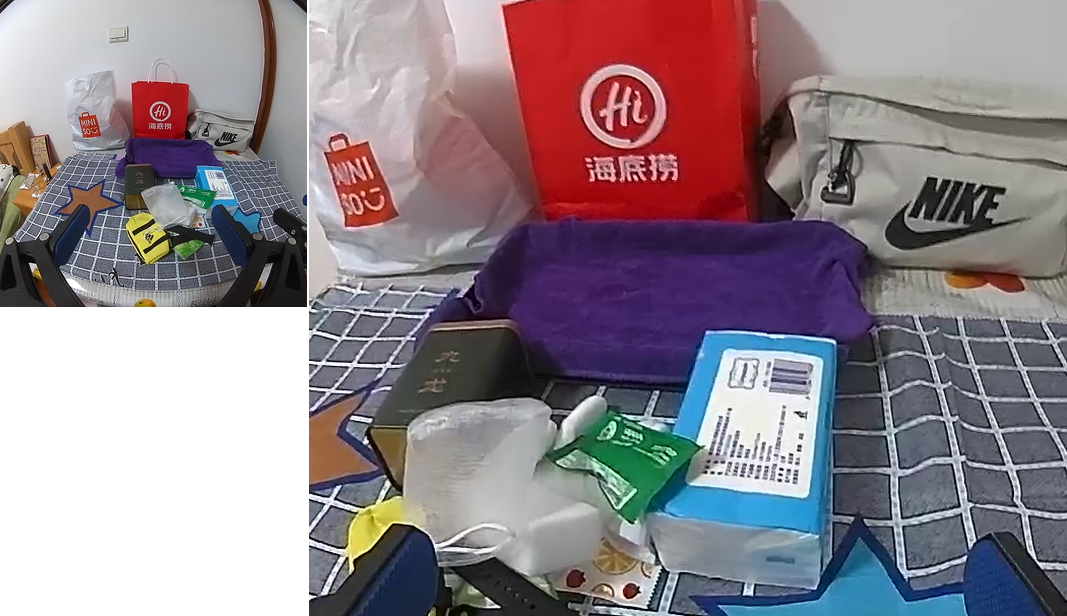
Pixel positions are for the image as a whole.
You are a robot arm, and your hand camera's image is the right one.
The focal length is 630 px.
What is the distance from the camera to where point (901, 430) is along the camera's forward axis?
1.311ft

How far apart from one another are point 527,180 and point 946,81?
48.4 cm

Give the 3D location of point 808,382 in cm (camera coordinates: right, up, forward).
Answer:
(7.2, -4.4, 36.7)

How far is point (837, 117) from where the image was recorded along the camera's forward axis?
1.844ft

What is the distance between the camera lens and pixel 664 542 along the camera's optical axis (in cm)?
30.9

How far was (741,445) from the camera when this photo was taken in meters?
0.329

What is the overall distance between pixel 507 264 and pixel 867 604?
45.5 cm

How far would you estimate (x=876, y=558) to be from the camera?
1.046 feet

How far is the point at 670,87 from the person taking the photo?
1.841 ft

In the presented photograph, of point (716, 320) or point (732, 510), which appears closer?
point (732, 510)

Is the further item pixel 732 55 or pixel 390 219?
pixel 390 219

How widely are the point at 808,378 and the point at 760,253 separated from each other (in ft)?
0.830

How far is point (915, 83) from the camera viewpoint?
55.4 cm

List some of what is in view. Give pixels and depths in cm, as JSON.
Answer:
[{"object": "black watch strap", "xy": [549, 614], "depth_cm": 27.7}]

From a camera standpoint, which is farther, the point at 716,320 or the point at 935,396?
the point at 716,320

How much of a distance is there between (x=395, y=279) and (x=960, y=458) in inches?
23.11

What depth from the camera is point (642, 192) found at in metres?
0.626

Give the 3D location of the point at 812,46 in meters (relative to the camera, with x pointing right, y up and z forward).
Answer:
(0.134, 0.287, 0.633)
